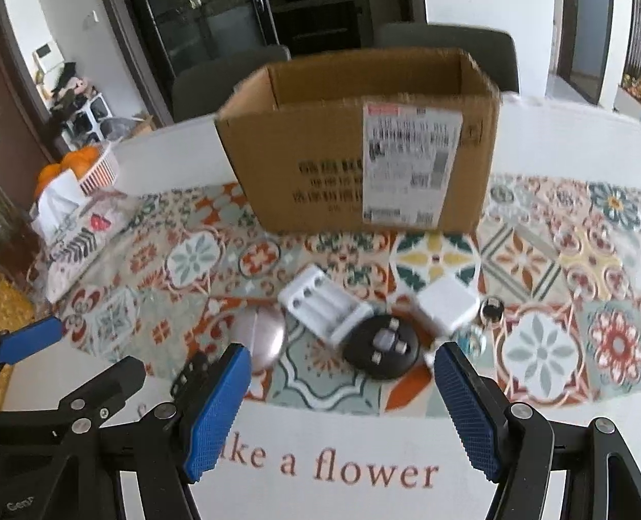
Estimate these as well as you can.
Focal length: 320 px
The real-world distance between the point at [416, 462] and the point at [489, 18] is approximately 60.8 in.
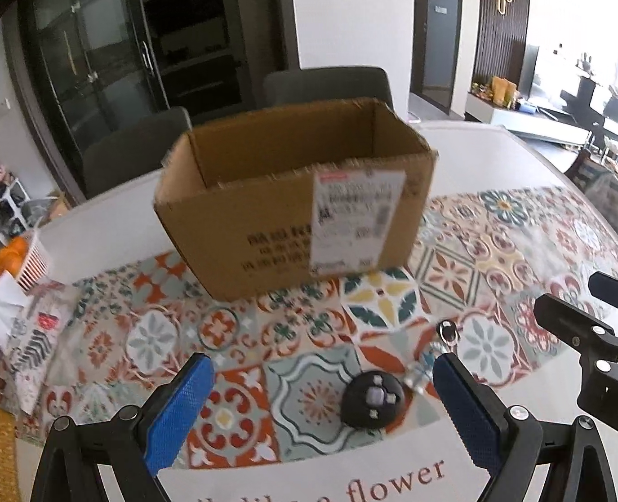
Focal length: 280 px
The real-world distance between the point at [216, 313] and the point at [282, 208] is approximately 6.2 in.
